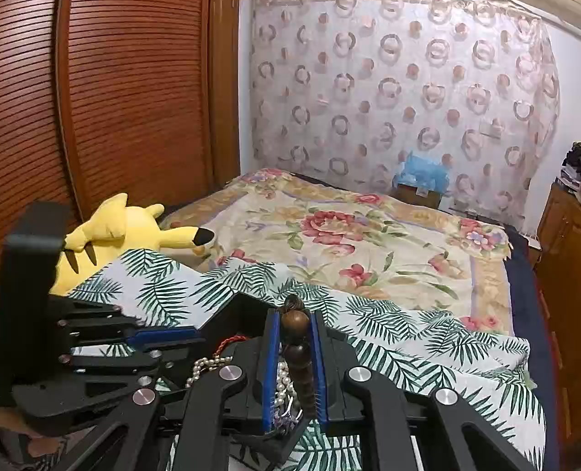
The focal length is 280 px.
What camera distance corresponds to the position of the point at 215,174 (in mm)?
1438

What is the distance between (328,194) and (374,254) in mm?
514

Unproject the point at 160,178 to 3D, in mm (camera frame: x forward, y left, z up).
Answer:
(1108, 562, 251)

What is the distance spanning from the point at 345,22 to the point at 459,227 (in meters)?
1.567

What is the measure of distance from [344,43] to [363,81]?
322 mm

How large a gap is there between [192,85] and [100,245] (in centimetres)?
85.6

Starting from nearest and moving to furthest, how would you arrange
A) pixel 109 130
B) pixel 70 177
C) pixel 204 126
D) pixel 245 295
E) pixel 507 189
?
pixel 245 295 → pixel 70 177 → pixel 109 130 → pixel 204 126 → pixel 507 189

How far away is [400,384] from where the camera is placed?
0.822 ft

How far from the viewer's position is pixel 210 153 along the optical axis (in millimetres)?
1358

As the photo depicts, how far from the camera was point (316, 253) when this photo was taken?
3.149 feet

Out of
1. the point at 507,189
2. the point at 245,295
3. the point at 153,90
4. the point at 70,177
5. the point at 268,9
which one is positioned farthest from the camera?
the point at 268,9

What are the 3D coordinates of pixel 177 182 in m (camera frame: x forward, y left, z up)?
(1.213, 0.519, 0.251)

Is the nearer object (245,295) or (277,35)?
(245,295)

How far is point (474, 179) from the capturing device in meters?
1.606

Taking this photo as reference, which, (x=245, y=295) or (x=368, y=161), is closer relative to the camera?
(x=245, y=295)

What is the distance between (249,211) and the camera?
1.189 metres

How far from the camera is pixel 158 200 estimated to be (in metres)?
1.135

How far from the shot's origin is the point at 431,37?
4.362 ft

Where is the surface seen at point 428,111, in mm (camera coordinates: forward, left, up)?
(1600, -917, 848)

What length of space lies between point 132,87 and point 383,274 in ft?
3.723

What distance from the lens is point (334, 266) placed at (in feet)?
2.941

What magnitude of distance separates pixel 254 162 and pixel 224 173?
904 mm
